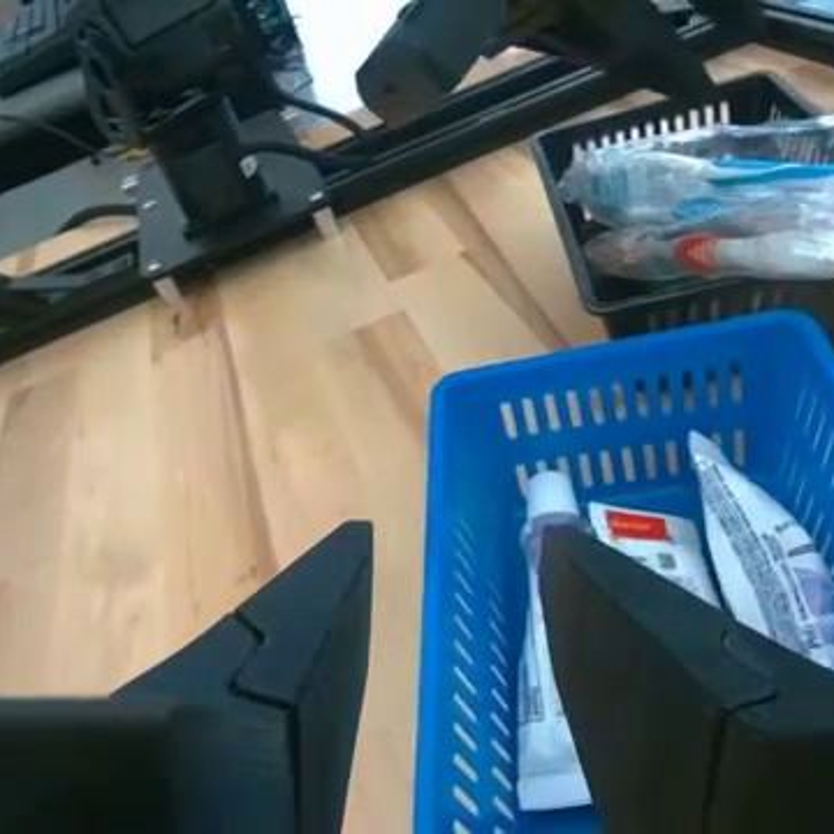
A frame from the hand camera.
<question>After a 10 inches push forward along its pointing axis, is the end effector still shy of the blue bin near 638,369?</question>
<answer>no</answer>
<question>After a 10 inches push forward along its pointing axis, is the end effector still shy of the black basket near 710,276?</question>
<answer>no</answer>
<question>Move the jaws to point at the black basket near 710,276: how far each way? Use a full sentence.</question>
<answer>Aiming the tool tip at the black basket near 710,276 without moving forward requires 3.9 inches right and 0.4 inches up.</answer>
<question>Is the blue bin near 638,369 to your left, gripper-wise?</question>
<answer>no</answer>
